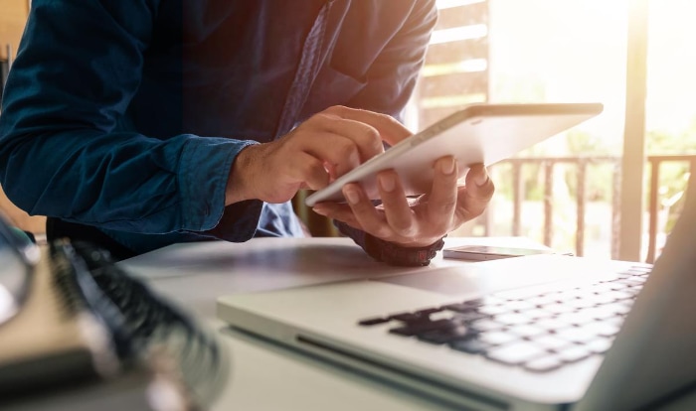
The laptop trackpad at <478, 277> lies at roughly 621 millimetres from the camera.
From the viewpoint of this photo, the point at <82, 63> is 768 millimetres away.
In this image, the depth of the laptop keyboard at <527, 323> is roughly 457 millimetres.
